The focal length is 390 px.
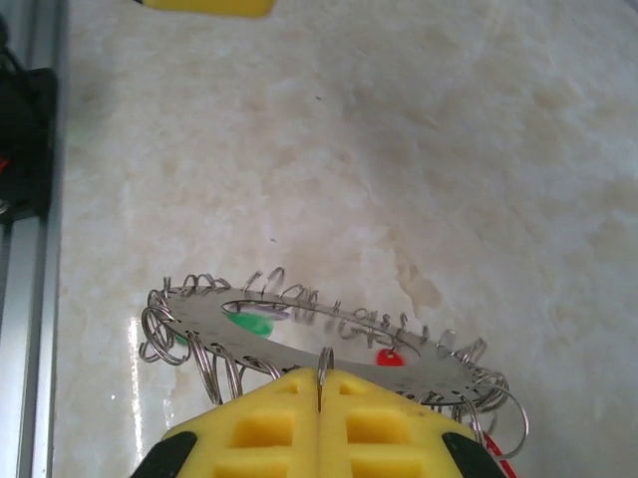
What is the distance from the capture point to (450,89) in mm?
428

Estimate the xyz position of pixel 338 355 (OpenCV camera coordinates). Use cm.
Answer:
(1.4, 8.2, 28.6)

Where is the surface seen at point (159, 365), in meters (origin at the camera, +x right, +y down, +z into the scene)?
(-0.116, 0.089, 0.282)

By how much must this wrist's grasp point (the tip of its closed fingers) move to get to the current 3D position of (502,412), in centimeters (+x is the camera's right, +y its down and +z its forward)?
(12.6, 8.1, 17.4)

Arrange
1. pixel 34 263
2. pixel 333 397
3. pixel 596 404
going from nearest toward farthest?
pixel 333 397 → pixel 596 404 → pixel 34 263

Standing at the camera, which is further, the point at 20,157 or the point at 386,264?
the point at 20,157

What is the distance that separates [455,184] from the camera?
1.190 feet

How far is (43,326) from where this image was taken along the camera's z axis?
0.297 metres

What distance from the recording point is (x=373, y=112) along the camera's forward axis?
410mm

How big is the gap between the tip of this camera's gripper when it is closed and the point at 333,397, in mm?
19

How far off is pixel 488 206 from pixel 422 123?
113mm

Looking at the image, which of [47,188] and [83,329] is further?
[47,188]

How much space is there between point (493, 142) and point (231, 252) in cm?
27.7

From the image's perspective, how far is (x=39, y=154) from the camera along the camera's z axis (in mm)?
367

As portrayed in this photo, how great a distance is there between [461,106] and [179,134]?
0.294 m

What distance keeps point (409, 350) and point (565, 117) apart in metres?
0.313

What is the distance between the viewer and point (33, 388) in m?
0.274

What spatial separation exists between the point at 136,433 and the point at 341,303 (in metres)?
0.168

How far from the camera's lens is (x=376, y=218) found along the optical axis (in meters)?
0.345

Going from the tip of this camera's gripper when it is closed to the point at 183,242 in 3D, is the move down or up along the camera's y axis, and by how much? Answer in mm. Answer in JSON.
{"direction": "up", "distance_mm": 36}

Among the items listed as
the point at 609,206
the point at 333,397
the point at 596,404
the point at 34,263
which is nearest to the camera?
the point at 333,397

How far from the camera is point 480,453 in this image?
58 millimetres

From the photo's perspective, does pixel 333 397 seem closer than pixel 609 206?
Yes

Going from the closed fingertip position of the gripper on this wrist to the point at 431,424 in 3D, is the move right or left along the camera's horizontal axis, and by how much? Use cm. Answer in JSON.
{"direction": "right", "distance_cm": 1.8}

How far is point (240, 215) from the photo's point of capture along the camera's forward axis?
1.134ft

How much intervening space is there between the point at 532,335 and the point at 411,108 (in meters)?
0.252

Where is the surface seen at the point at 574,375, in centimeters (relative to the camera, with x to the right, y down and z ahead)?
(18.3, 9.5, 27.9)
